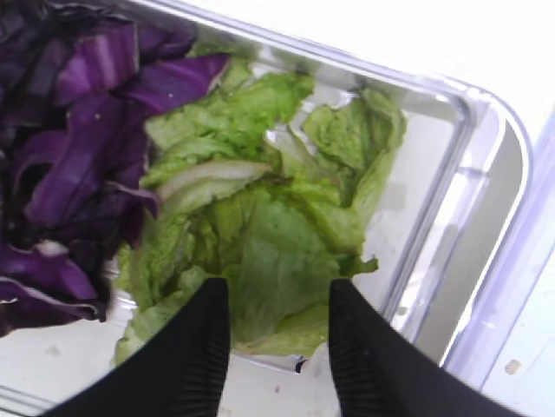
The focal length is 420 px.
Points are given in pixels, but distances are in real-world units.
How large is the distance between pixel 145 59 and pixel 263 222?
69 mm

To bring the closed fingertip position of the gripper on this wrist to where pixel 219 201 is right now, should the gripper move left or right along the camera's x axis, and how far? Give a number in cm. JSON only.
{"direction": "left", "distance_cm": 2.1}

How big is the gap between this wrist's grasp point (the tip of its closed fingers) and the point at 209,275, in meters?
0.042

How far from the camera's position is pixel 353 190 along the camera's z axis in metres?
0.155

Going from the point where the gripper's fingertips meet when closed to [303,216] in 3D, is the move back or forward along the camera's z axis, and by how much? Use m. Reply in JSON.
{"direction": "forward", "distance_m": 0.021}

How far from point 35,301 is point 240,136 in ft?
0.321

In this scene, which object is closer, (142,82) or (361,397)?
(361,397)

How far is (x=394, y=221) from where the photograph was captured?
169 millimetres

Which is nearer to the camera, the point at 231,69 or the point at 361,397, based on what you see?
the point at 361,397

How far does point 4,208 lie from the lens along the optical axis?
0.448 feet

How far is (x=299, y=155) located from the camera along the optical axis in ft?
0.494

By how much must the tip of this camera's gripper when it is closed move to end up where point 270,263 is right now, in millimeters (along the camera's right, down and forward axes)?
(-3, -11, 17)

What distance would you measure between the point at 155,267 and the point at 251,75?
7.7 centimetres

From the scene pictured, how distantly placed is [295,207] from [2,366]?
15.9 centimetres

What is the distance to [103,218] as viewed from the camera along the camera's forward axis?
0.481ft

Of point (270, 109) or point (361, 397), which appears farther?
point (270, 109)

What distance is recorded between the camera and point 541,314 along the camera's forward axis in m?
0.178

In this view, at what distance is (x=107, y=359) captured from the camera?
0.624 feet

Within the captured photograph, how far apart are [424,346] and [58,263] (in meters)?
0.143

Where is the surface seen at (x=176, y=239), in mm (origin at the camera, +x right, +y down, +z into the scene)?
(-37, 16, 153)

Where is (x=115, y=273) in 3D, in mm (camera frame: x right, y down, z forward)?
(-66, 31, 172)

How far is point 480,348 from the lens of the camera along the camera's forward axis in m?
0.182

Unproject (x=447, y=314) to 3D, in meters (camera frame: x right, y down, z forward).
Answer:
(0.064, 0.045, 0.162)

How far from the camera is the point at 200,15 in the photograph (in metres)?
0.140

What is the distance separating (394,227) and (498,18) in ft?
0.275
